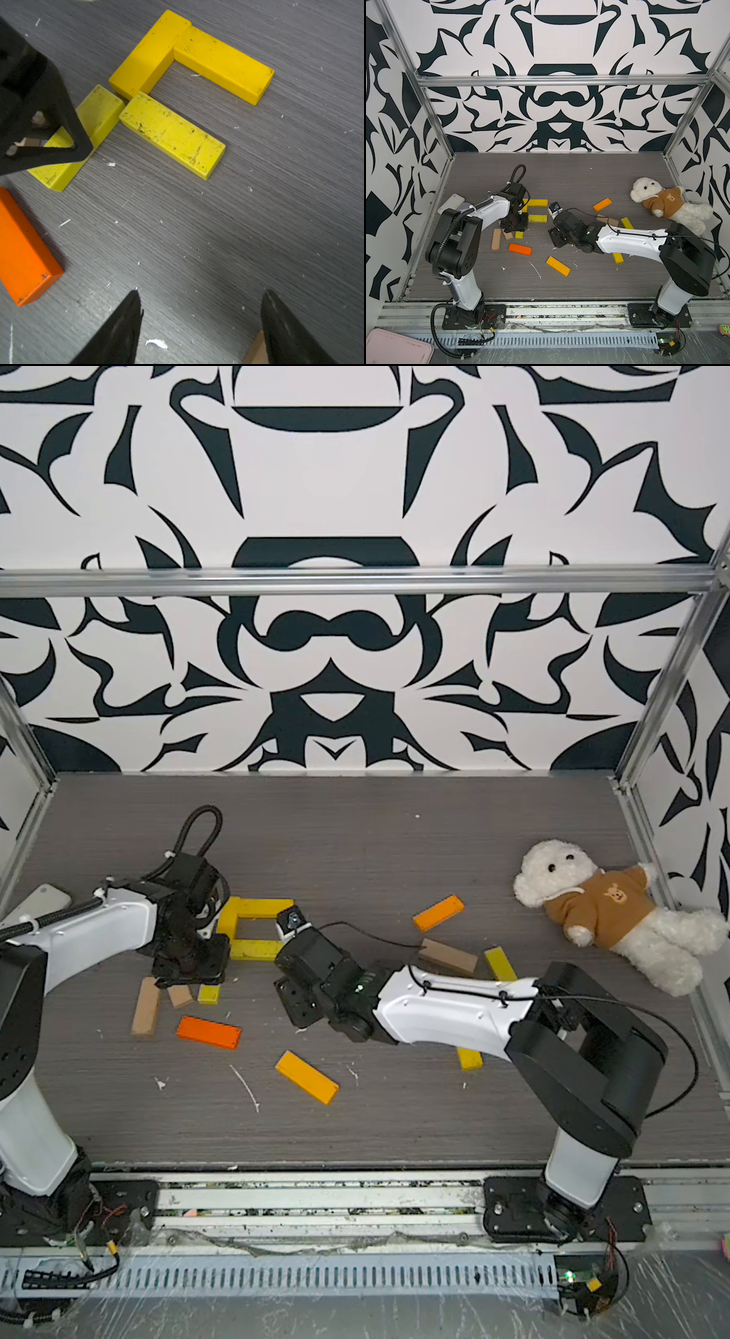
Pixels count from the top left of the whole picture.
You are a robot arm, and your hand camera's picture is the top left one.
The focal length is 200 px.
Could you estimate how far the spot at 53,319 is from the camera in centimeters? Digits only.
16.2

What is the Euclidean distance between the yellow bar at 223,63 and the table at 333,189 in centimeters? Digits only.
13.8

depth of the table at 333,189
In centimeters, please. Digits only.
15.1

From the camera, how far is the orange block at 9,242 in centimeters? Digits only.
16.5

